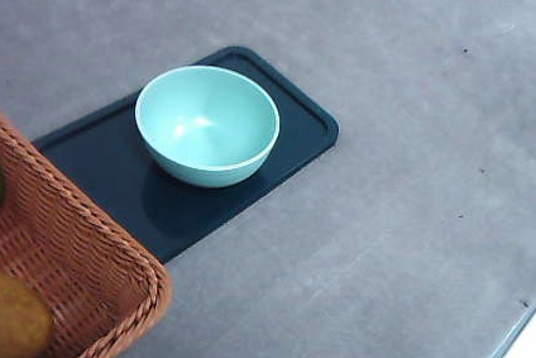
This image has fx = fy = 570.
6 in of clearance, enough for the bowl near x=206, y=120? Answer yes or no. Yes
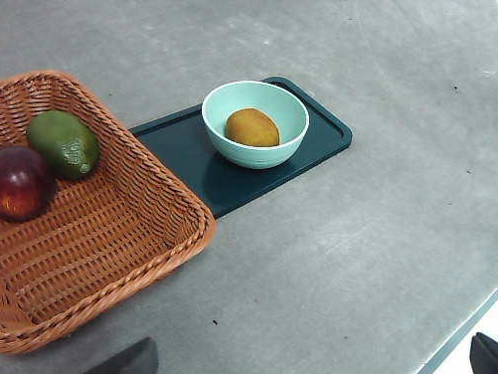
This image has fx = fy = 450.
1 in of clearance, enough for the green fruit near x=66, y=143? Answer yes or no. No
